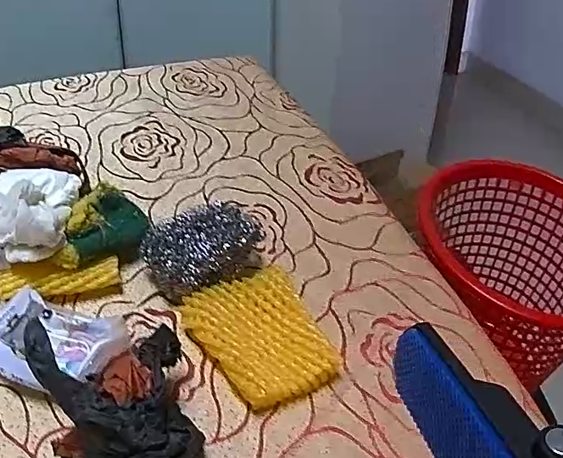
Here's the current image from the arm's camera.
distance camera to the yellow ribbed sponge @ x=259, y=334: 0.278 meters
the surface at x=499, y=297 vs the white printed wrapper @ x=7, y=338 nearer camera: the white printed wrapper @ x=7, y=338
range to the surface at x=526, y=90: 2.163 meters
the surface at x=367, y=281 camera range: 0.340 meters
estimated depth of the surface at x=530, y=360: 0.368 meters
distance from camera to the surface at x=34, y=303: 0.255 meters
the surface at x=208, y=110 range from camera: 0.509 meters
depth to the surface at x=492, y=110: 2.111 meters
